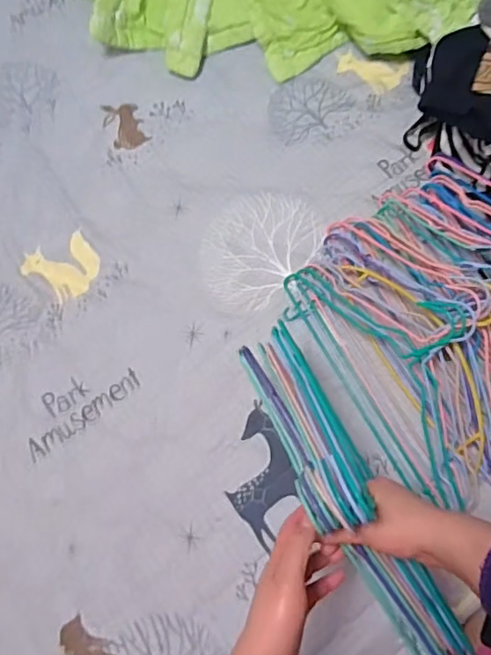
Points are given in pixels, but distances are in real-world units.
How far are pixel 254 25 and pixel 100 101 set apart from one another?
284 millimetres

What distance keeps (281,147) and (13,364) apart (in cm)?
51.3

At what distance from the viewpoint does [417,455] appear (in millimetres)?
765

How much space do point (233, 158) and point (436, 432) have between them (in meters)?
0.52

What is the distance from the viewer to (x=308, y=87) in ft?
2.93

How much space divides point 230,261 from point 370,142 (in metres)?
0.30

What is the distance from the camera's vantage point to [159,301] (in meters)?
0.89

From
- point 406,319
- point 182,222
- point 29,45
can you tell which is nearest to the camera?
point 406,319

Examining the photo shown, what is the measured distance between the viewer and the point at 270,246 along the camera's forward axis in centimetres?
86.7

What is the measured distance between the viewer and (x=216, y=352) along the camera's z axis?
33.96 inches

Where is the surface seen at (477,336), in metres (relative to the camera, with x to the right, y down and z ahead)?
(0.310, 0.008, 0.708)

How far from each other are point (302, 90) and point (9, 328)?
0.58 meters

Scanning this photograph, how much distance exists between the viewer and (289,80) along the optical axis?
899 mm

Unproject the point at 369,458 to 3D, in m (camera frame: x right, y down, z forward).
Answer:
(0.179, 0.173, 0.791)

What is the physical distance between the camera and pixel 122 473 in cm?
86.8

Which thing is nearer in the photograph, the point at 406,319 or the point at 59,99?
the point at 406,319

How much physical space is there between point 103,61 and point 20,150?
200mm

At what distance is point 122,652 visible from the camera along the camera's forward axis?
83.0 centimetres

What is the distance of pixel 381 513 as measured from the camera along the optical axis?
1.681 feet

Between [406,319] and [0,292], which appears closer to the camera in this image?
[406,319]

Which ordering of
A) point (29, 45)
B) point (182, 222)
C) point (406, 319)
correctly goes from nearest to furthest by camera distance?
point (406, 319)
point (182, 222)
point (29, 45)

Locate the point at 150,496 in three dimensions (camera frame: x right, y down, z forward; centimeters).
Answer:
(-11.6, 22.1, 85.7)
